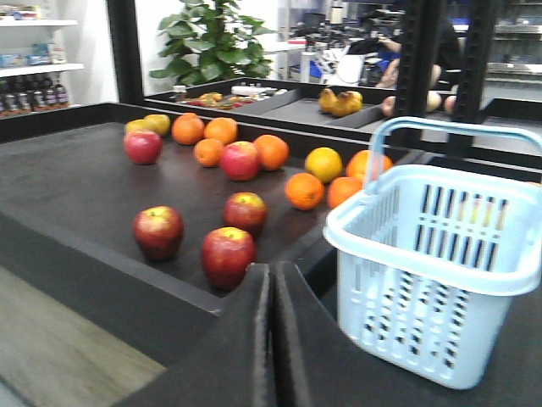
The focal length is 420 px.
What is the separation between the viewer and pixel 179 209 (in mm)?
845

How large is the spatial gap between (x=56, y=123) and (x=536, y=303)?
1427 mm

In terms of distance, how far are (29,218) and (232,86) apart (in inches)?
62.62

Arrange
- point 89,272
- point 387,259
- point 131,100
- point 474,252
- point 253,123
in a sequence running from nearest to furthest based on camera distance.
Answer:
point 387,259
point 89,272
point 474,252
point 253,123
point 131,100

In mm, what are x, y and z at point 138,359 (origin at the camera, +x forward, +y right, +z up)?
(687, -212, -274)

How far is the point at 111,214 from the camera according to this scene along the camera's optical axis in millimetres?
824

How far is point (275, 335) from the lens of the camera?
0.108 meters

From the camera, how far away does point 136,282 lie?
0.501 meters

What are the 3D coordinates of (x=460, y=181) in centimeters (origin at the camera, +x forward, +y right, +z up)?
(59.2, 26.9, 1.4)

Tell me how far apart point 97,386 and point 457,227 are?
27.90 inches

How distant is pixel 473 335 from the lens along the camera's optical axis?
39.1cm

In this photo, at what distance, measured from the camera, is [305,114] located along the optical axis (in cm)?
169.9

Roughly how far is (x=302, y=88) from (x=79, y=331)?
4.995 feet

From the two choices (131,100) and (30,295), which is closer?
(30,295)

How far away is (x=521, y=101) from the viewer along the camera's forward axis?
151.3cm

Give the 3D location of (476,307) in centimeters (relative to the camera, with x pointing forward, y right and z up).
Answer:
(37.6, 18.5, -10.4)

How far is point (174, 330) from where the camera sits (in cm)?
48.6

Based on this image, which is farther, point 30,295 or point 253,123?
point 253,123

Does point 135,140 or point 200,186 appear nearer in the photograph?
point 200,186

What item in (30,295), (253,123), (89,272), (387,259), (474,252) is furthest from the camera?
(253,123)

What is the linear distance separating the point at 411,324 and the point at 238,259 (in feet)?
0.764

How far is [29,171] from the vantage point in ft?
3.429

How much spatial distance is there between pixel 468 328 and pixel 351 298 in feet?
0.379
